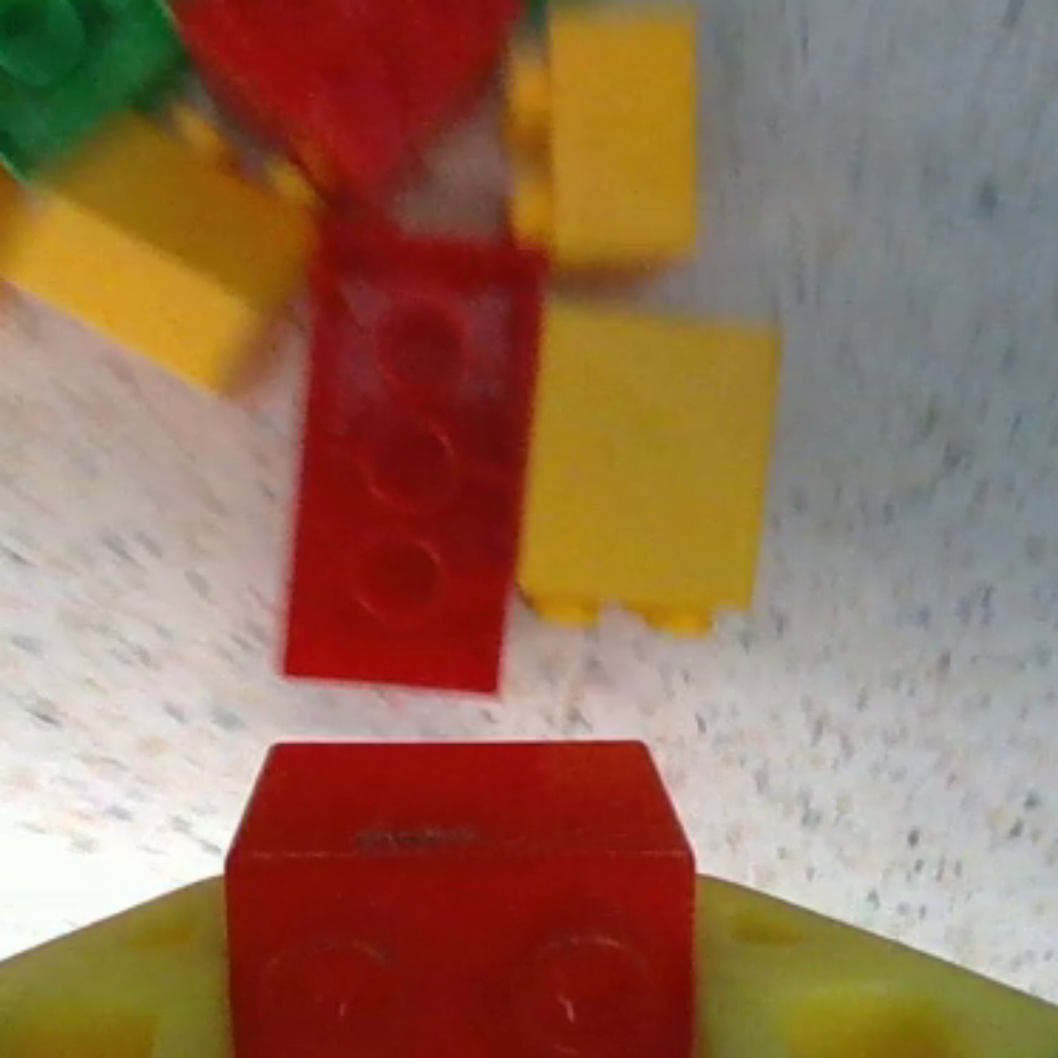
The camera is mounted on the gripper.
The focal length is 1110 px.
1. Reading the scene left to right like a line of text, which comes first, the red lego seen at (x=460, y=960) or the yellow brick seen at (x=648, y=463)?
the red lego
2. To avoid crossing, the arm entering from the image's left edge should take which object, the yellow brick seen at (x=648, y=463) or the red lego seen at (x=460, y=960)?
the red lego
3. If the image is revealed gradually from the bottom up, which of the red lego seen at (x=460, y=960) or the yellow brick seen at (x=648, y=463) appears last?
the yellow brick
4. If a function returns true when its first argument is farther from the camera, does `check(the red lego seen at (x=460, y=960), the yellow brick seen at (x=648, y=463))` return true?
no
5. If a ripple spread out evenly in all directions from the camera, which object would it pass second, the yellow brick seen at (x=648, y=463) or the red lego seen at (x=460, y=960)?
the yellow brick
